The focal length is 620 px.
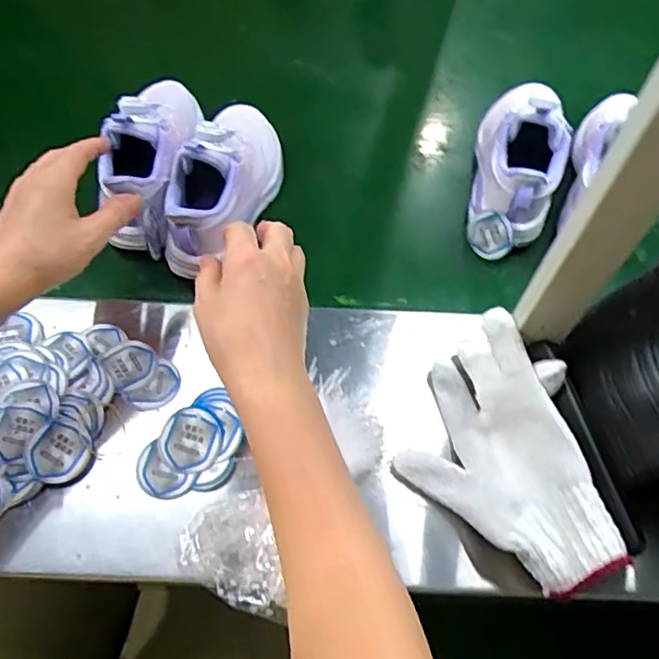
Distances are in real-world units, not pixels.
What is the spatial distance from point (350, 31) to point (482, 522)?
0.582 metres

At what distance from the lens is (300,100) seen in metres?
0.730

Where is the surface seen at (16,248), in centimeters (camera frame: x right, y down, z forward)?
(-20.1, -5.2, 39.6)

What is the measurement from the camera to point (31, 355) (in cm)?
49.8

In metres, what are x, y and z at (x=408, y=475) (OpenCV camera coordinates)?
(0.061, 0.113, 0.477)

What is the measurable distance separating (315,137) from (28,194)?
1.287 feet

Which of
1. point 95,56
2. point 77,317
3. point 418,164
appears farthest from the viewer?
point 95,56

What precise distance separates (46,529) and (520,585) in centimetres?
34.4

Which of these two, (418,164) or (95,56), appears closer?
(418,164)

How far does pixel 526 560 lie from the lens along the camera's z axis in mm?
435

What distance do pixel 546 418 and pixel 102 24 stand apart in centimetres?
86.5

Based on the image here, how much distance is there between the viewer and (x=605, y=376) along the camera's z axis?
0.452 meters

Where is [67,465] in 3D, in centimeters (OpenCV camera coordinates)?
(-19.7, 10.2, 46.2)

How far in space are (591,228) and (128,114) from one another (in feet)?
1.279

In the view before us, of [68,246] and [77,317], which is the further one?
[77,317]

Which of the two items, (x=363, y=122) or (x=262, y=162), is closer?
(x=262, y=162)

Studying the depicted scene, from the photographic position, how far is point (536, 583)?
0.441 metres

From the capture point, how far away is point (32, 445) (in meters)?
0.462

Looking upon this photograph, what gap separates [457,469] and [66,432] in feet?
0.987

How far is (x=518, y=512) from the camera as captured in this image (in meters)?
0.445

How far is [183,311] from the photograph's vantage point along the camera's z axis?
54.1cm

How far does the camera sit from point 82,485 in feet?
1.502

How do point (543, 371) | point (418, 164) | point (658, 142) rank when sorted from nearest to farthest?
1. point (658, 142)
2. point (543, 371)
3. point (418, 164)
